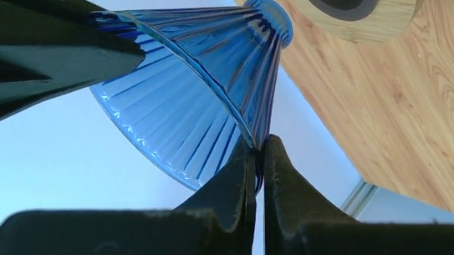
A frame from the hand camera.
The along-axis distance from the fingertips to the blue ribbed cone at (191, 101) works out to 3.2 centimeters.
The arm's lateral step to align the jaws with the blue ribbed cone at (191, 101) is 3.5 centimeters to the left.
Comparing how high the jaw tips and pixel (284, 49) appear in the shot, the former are lower.
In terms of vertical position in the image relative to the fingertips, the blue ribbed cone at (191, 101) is further up.
